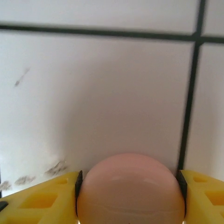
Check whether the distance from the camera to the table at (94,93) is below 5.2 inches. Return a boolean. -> True
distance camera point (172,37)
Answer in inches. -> About 3.2 inches.
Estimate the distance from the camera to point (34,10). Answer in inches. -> About 3.4 inches.
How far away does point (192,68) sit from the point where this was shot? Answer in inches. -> About 3.3 inches.
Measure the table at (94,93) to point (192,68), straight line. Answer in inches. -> About 1.9 inches.
